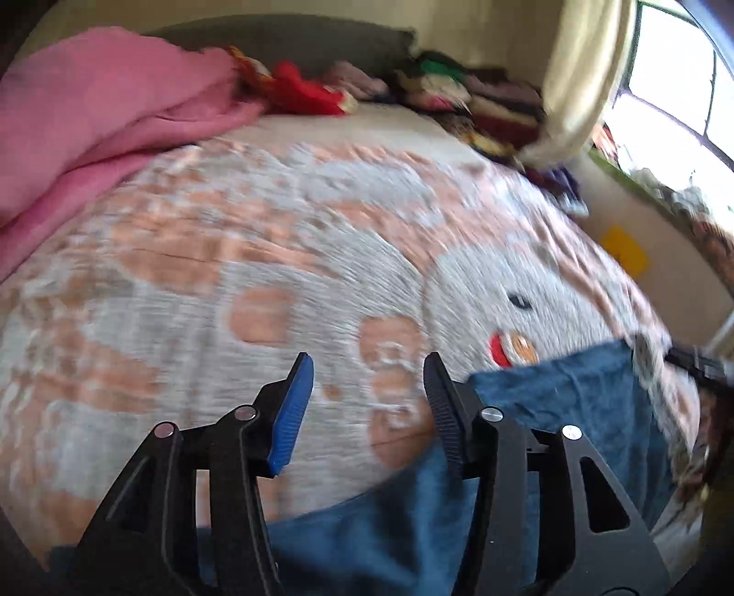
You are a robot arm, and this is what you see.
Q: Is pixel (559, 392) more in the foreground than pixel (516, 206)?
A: yes
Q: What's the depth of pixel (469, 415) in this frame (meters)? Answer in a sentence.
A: The distance from the camera to pixel (469, 415) is 0.076 m.
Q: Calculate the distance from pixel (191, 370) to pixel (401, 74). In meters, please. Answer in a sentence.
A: The real-world distance between pixel (191, 370) and pixel (401, 74) is approximately 1.979 m.
